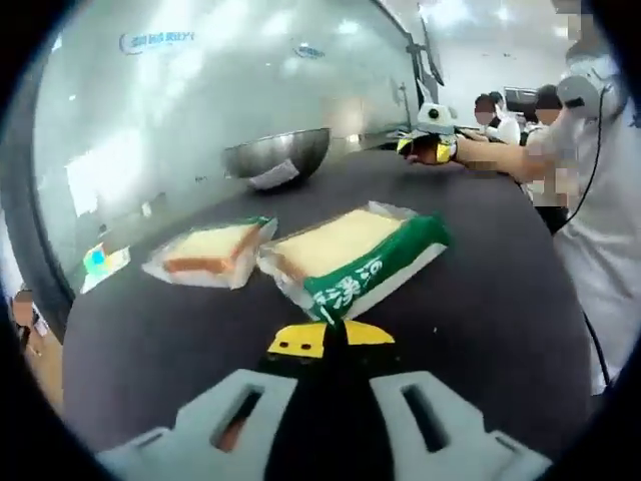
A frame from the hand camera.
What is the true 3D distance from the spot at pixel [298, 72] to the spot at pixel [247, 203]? 617 millimeters
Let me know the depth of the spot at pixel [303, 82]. 695 millimeters
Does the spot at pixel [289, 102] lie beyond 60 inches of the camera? Nope
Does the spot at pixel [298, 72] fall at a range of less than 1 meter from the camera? Yep
